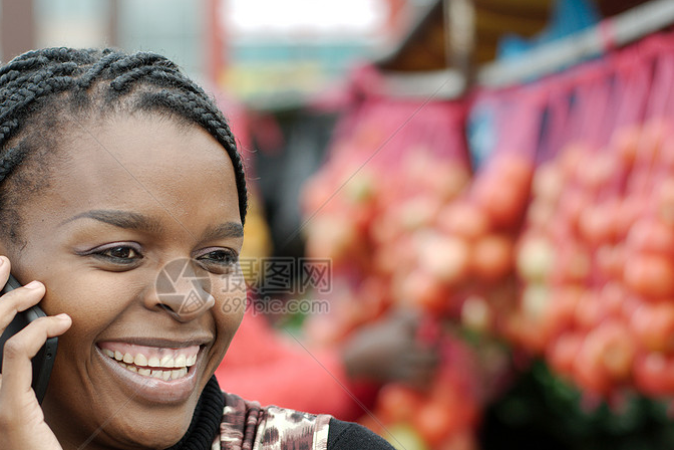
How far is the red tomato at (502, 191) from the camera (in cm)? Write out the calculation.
Edge pixels: (504, 153), (504, 230)
Actual span ≈ 23.6 cm
Span in pixels = 230 − 153 = 77 px
Focal length ≈ 810 px
Distance = focal length × actual span ÷ span in pixels = 810 × 23.6 ÷ 77 = 248.3 cm
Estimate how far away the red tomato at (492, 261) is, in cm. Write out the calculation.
Edge pixels: (493, 234), (493, 283)
Actual span ≈ 15.5 cm
Span in pixels = 283 − 234 = 49 px
Distance = focal length × actual span ÷ span in pixels = 810 × 15.5 ÷ 49 = 256.2 cm
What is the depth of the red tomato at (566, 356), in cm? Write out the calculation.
Edge pixels: (575, 332), (560, 374)
Actual span ≈ 12.4 cm
Span in pixels = √((575 − 560)² + (374 − 332)²) = 45 px
Distance = focal length × actual span ÷ span in pixels = 810 × 12.4 ÷ 45 = 223.2 cm
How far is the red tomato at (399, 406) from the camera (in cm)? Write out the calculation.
Edge pixels: (376, 404), (422, 404)
Actual span ≈ 15.9 cm
Span in pixels = 422 − 376 = 46 px
Distance = focal length × actual span ÷ span in pixels = 810 × 15.9 ÷ 46 = 280.0 cm
